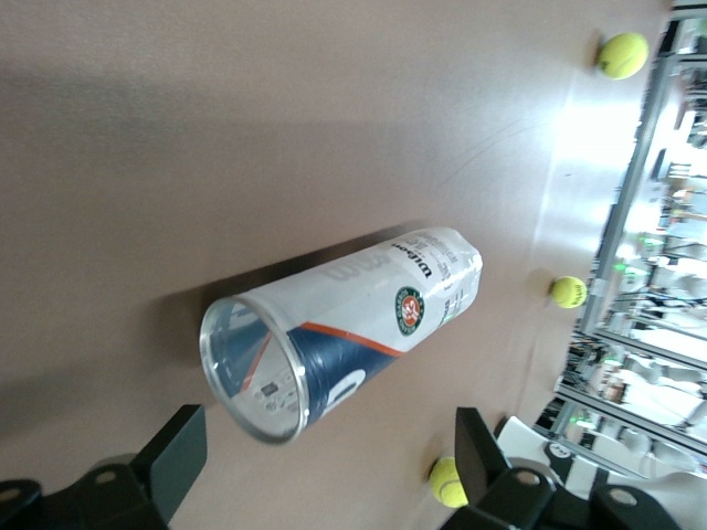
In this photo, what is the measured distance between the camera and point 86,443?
0.195 metres

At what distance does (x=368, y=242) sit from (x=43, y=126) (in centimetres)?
21.8

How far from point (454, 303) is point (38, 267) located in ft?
0.770

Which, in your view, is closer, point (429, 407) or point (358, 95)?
point (358, 95)

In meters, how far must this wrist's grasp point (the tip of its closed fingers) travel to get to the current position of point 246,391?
0.073

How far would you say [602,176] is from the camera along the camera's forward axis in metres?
1.069

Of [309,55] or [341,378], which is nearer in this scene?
[341,378]

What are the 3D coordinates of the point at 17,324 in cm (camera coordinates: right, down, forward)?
(-12.8, 2.0, 16.0)

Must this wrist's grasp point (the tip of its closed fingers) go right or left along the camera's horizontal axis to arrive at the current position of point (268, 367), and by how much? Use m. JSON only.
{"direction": "left", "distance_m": 0.035}

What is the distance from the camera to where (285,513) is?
1.139ft

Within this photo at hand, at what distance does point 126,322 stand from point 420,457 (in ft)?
1.569

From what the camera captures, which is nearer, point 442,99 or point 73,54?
point 73,54

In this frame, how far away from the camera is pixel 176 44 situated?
176mm

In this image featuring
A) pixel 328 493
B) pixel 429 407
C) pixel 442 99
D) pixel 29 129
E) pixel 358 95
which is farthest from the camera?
pixel 429 407

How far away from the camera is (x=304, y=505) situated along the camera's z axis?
14.45 inches

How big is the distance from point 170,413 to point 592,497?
203mm

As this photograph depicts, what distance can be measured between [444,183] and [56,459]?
34.7cm

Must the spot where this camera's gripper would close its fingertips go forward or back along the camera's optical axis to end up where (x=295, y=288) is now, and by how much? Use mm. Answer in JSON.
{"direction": "forward", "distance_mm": 54}

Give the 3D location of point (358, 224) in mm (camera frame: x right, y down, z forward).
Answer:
(1, -33, 314)

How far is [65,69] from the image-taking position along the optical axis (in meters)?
0.150

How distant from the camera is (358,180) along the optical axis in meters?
0.299

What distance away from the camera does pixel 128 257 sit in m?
0.187

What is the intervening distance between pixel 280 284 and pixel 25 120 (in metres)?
0.121

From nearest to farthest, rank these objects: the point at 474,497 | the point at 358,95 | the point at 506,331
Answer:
the point at 474,497 < the point at 358,95 < the point at 506,331

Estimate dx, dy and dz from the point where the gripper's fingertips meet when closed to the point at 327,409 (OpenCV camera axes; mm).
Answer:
(-4, 7, 49)

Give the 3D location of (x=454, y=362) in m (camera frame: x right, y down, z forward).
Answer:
(0.130, 0.124, 0.571)

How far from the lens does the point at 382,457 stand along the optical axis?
1.549 feet
